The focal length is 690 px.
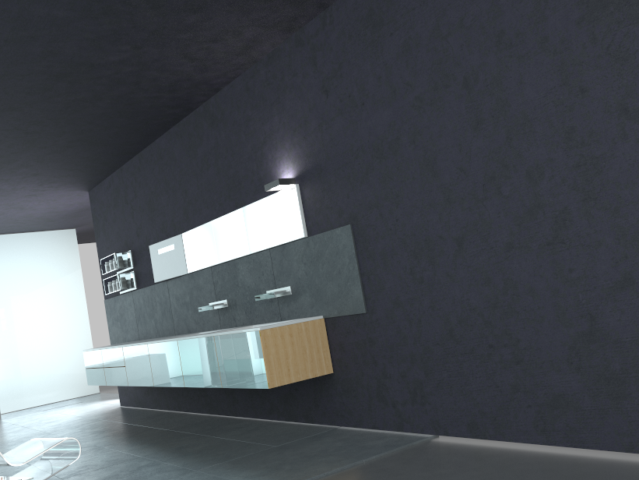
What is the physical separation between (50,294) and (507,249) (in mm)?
12615

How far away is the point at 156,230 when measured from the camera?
978 cm

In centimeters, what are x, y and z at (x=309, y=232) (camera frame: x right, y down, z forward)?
(-10, -7, 674)

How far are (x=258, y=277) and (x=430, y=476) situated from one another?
354 cm

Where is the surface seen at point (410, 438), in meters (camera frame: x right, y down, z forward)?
(0.75, 1.63, 5.65)

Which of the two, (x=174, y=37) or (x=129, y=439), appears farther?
(x=129, y=439)

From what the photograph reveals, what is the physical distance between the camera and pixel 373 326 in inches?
240

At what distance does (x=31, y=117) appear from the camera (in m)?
7.67

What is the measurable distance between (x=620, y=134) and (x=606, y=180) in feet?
0.92

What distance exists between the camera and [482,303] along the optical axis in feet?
16.6

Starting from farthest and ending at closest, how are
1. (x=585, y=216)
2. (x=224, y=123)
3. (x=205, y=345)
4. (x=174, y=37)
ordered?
(x=224, y=123) > (x=205, y=345) > (x=174, y=37) > (x=585, y=216)

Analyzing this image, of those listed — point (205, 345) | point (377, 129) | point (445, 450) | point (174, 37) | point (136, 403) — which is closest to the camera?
point (445, 450)

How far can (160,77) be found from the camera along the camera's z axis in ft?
23.5

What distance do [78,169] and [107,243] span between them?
160cm

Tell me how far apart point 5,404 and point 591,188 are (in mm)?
13421

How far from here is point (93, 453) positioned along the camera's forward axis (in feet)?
24.5

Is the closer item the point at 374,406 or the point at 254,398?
the point at 374,406

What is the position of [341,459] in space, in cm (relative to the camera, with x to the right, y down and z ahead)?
(17, 169, 531)

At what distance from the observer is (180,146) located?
891cm

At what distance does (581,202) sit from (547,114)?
23.9 inches

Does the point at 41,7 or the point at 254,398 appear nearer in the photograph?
the point at 41,7

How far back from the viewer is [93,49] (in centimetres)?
618

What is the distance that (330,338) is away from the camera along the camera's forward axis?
6620 millimetres
